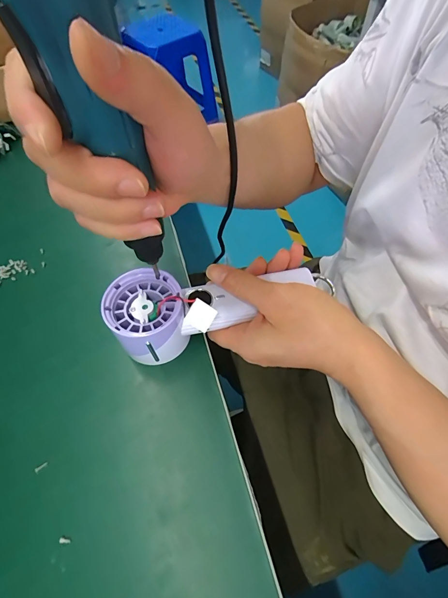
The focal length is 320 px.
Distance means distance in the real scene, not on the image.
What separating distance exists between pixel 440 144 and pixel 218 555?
0.32 metres

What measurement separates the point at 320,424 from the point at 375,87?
33.9 centimetres

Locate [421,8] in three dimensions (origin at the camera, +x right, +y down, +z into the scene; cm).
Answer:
(13.7, -20.2, 22.3)

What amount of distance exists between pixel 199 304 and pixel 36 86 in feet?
0.53

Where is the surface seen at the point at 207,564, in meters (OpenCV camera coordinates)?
(-0.011, 0.172, 0.208)

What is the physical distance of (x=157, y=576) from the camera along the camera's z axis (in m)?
0.21

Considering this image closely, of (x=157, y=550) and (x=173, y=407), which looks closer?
(x=157, y=550)

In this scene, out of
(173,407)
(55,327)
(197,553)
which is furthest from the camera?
(55,327)

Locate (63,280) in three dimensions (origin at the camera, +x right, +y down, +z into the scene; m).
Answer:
(-0.171, -0.020, 0.342)

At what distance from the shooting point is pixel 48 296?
33.2cm

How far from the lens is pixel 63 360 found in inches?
11.73

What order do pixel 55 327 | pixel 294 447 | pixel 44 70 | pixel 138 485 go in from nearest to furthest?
1. pixel 44 70
2. pixel 138 485
3. pixel 55 327
4. pixel 294 447

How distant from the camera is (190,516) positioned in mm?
222

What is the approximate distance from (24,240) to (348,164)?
1.211 ft

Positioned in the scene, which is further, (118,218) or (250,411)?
(250,411)

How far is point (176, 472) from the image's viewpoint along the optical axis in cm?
24.0

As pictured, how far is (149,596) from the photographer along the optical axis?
20.3 centimetres

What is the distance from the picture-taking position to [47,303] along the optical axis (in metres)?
0.33

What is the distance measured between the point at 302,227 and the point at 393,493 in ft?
1.40

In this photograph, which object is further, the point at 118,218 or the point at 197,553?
the point at 197,553

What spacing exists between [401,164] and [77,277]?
1.070 feet

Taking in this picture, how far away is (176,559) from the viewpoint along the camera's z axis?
0.21 metres

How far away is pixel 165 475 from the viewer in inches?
9.43
